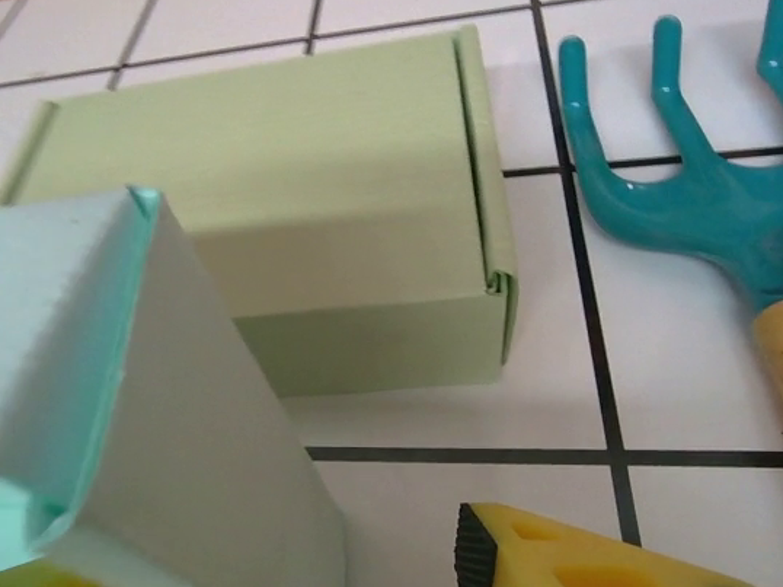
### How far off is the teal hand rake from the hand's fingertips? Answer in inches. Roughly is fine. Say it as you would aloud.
Six inches.

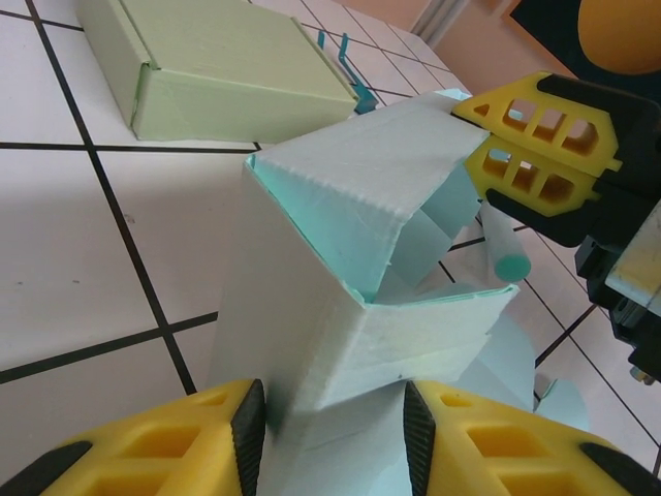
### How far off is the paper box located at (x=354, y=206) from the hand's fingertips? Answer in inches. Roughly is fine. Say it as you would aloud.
Two inches.

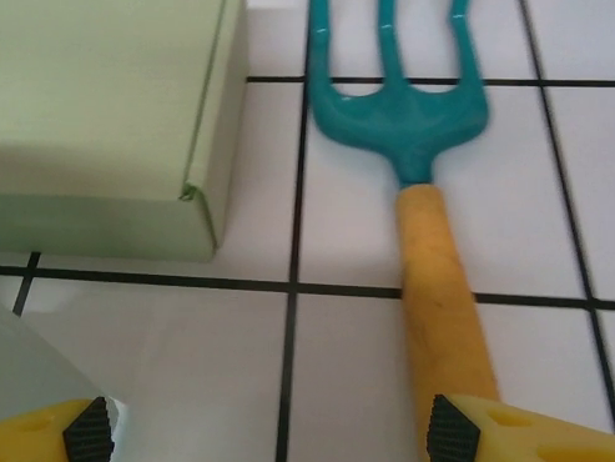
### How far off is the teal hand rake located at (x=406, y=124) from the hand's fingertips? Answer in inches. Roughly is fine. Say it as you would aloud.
Six inches.

